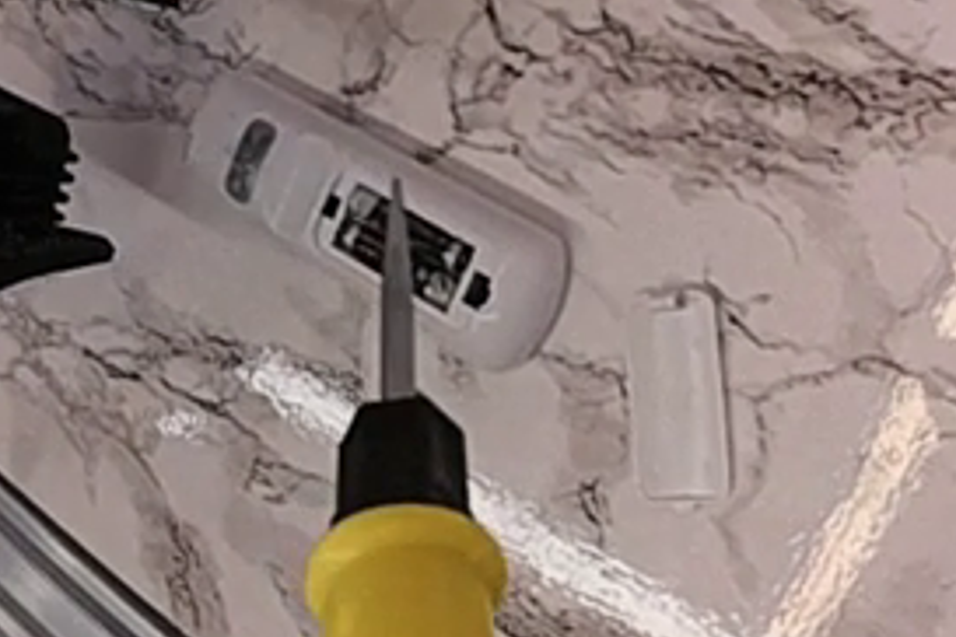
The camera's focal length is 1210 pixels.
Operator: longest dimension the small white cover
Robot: About 60 mm
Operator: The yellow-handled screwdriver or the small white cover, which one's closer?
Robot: The yellow-handled screwdriver
